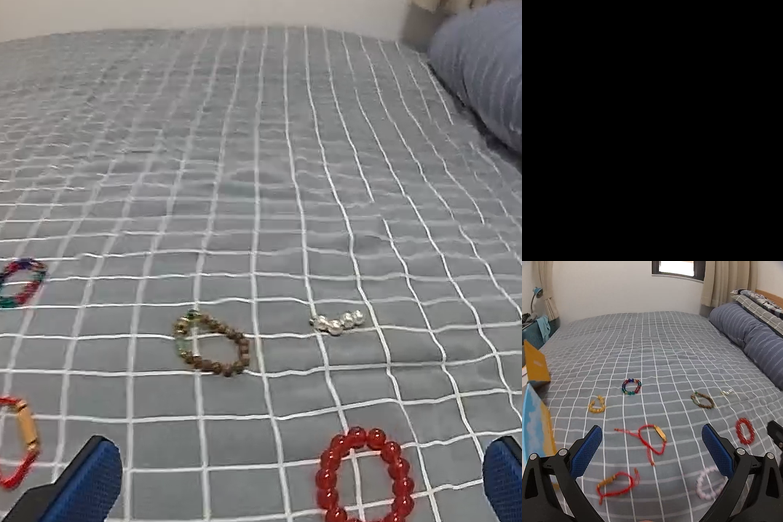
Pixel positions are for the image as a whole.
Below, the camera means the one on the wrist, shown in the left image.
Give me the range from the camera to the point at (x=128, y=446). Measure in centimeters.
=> ~26.8 cm
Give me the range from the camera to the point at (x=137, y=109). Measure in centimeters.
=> ~74.7 cm
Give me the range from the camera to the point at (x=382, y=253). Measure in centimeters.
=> ~45.2 cm
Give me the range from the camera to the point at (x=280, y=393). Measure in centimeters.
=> ~30.9 cm
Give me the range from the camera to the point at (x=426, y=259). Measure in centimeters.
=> ~44.4 cm
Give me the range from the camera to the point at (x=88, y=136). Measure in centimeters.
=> ~66.3 cm
